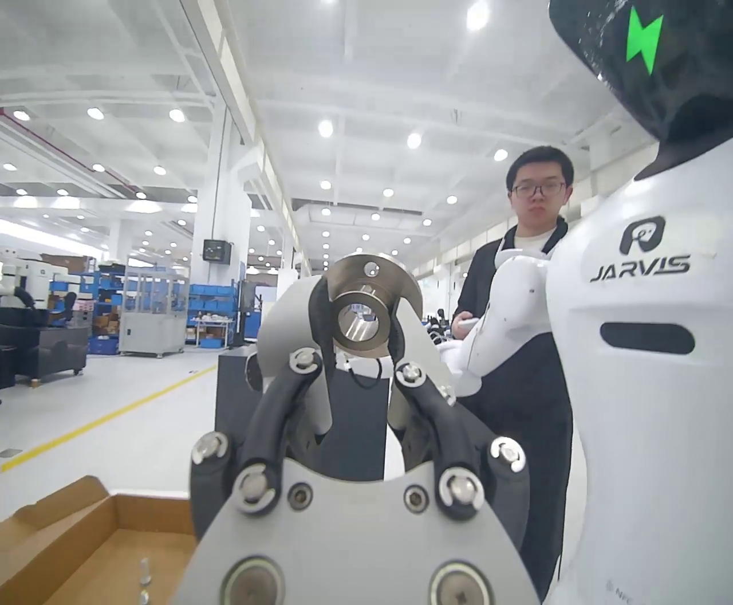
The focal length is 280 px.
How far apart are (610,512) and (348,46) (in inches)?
248.34

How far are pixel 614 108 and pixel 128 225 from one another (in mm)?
11230

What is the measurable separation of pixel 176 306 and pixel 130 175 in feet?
12.173

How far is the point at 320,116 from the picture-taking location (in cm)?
587.7

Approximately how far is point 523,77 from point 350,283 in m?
6.743

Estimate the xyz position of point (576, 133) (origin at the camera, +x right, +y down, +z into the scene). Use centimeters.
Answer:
(474.5, -374.8, 559.0)

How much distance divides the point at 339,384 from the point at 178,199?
828.6cm

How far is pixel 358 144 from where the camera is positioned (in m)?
6.544

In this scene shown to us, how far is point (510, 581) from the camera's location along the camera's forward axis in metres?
0.046

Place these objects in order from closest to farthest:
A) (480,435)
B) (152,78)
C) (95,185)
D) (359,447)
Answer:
(480,435), (359,447), (152,78), (95,185)

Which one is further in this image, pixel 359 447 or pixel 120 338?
pixel 120 338

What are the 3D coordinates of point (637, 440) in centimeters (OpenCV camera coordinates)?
(23.2, 11.1, 20.8)

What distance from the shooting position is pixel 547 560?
30.57 inches

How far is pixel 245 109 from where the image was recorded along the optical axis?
5192 mm

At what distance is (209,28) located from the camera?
3590 millimetres

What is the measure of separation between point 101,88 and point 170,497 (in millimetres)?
7409

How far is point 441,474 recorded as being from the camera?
0.063 m

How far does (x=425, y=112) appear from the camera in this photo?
5645mm

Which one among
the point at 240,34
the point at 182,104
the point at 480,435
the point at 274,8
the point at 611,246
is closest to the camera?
the point at 480,435

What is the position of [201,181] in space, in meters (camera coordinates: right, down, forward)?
(-4.023, -3.197, 6.872)

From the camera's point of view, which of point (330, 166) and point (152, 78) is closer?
point (152, 78)

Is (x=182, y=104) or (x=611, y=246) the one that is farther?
(x=182, y=104)

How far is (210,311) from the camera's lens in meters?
6.049
